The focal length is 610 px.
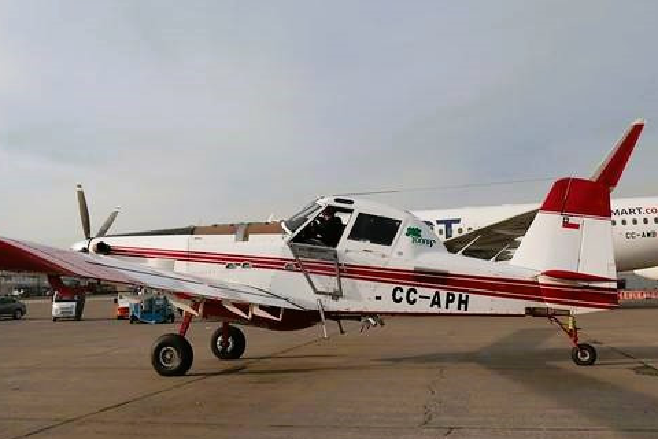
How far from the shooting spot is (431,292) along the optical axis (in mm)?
10692

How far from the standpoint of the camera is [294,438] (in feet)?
19.9

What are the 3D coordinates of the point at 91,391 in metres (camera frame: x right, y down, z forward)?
(-3.54, 2.57, 8.92)

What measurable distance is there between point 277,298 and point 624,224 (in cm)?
2354

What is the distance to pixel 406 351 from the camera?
1390 centimetres

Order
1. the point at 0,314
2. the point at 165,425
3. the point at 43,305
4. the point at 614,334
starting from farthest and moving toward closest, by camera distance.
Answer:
the point at 43,305 → the point at 0,314 → the point at 614,334 → the point at 165,425

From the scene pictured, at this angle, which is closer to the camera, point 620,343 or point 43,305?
point 620,343

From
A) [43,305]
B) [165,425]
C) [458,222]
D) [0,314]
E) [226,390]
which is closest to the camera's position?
[165,425]

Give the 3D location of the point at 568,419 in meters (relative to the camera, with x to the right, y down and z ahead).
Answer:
(2.61, 2.19, 6.87)

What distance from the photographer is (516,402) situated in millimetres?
7861

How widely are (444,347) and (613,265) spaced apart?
4.98 meters

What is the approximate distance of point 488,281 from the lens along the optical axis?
10.7 meters

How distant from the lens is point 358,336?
720 inches

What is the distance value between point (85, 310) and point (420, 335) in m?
36.7

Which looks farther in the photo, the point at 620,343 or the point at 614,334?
the point at 614,334

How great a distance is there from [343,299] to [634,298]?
3673cm

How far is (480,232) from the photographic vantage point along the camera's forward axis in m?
24.0

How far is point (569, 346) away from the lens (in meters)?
14.6

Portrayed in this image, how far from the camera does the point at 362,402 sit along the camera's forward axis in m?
7.91

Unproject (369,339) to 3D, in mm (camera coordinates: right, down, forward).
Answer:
(1119, 3360, 17201)

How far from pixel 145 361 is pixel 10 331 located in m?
14.9

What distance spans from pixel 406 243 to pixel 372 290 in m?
1.04

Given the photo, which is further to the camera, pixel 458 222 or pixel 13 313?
pixel 13 313
